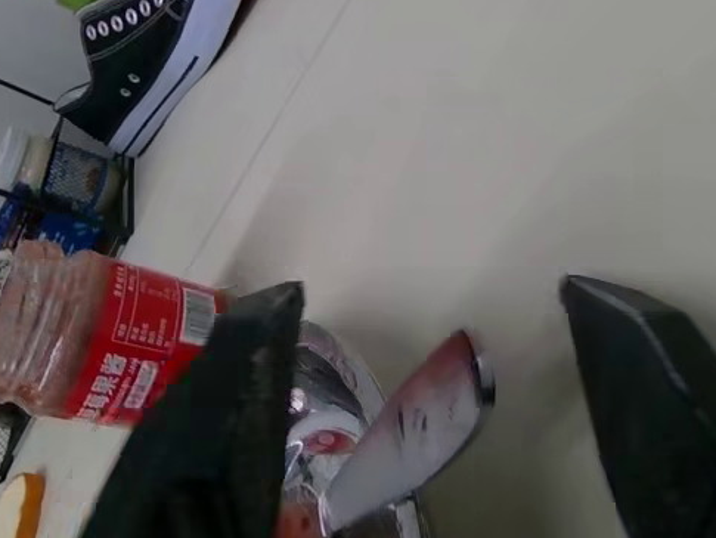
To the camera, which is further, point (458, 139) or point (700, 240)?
point (458, 139)

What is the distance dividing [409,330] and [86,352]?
0.366 ft

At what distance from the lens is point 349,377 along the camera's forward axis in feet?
0.390

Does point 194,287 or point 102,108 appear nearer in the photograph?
point 194,287

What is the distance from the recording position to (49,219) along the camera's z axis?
1.492 feet

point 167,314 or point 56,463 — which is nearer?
point 167,314

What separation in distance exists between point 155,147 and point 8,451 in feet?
1.098

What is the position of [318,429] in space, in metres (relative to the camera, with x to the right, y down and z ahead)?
(-0.009, 0.038, 0.141)

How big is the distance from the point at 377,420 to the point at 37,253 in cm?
15.1

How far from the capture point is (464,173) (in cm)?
14.4

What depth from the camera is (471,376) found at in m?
0.069

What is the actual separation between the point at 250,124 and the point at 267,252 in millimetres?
102

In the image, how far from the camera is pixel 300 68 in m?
0.272

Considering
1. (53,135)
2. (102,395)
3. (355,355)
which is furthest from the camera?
(53,135)

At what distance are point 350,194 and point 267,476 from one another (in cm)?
12.4

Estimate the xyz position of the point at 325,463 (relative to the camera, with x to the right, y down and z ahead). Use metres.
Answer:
(-0.008, 0.046, 0.140)

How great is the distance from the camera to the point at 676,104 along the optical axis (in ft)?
0.334

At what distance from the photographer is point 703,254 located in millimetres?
88

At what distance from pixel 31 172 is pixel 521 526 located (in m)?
0.524

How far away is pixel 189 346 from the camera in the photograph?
20.9 cm

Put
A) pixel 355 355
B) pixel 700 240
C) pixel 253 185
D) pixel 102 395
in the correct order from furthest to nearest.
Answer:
1. pixel 253 185
2. pixel 102 395
3. pixel 355 355
4. pixel 700 240

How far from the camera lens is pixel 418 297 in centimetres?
14.2

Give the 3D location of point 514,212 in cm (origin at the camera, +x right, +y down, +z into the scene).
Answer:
(3.4, -1.2, 12.5)
